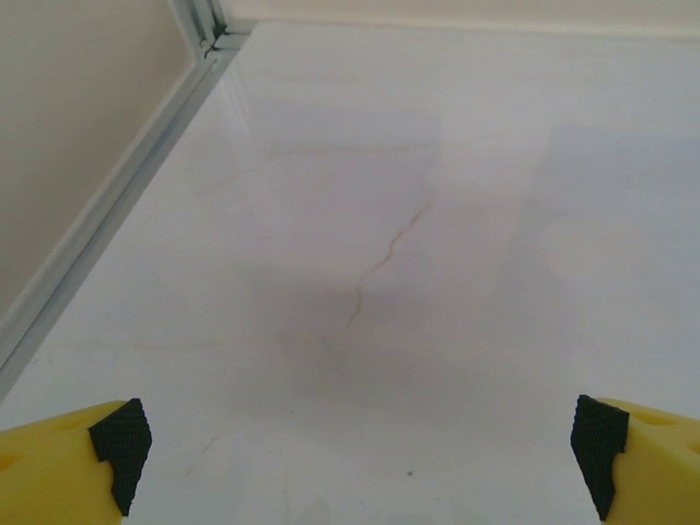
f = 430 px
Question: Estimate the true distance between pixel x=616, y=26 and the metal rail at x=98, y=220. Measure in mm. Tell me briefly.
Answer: As the crow flies, pixel x=616, y=26 to the metal rail at x=98, y=220 is 463 millimetres.

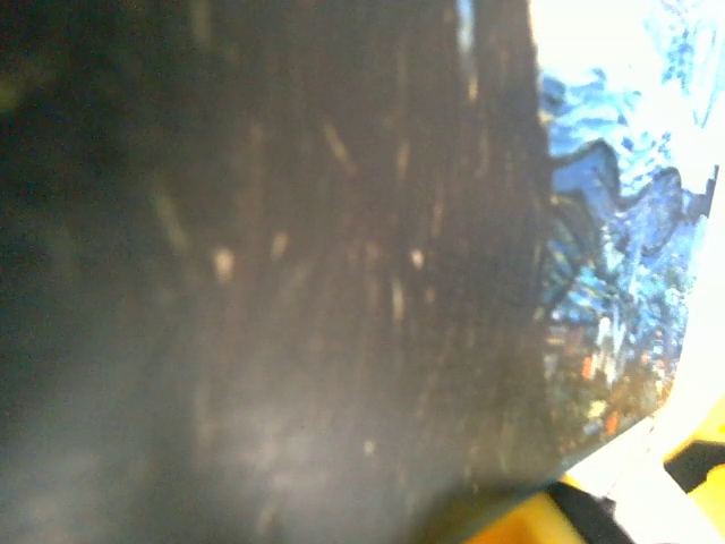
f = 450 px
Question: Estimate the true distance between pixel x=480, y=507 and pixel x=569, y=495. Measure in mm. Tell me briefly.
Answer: As the crow flies, pixel x=480, y=507 to pixel x=569, y=495 is 12 millimetres.

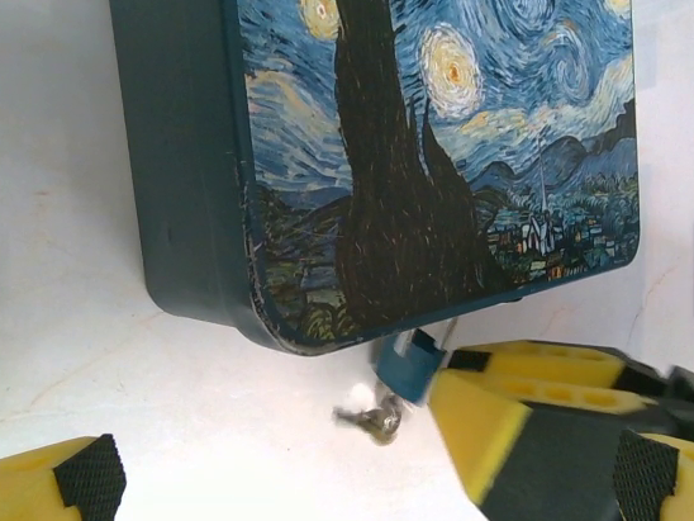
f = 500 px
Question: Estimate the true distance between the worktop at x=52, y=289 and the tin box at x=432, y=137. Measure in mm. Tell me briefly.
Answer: As the crow flies, the worktop at x=52, y=289 to the tin box at x=432, y=137 is 108 millimetres.

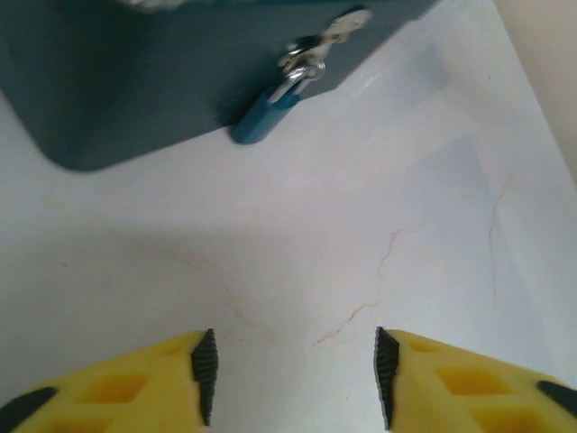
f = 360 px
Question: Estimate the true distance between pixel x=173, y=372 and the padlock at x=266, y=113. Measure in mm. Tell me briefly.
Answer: As the crow flies, pixel x=173, y=372 to the padlock at x=266, y=113 is 103 millimetres.

